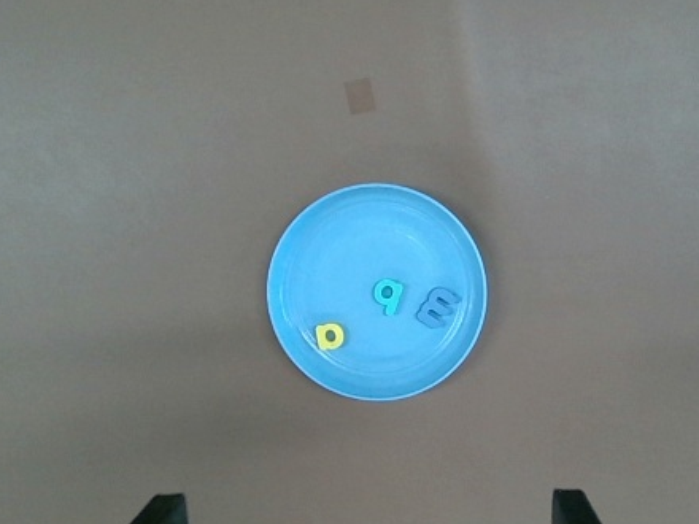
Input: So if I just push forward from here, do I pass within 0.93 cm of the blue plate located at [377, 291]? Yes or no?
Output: no
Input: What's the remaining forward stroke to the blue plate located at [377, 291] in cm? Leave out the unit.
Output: 40.6
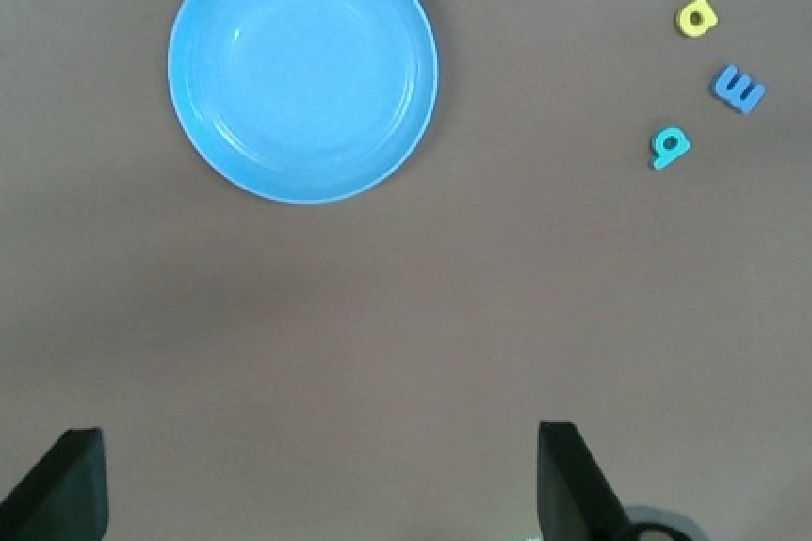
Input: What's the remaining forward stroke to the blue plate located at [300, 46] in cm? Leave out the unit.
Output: 39.4
